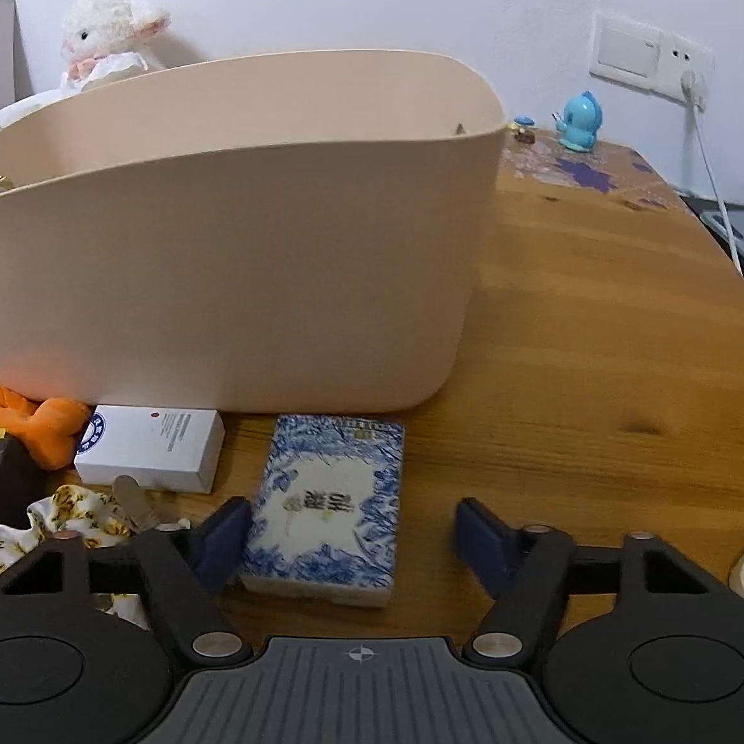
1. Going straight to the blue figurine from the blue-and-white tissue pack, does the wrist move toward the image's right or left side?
right
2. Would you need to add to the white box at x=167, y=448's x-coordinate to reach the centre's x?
yes
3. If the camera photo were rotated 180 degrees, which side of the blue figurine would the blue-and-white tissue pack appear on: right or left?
right
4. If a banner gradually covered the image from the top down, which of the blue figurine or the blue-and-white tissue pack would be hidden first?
the blue figurine
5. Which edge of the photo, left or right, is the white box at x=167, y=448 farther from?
right
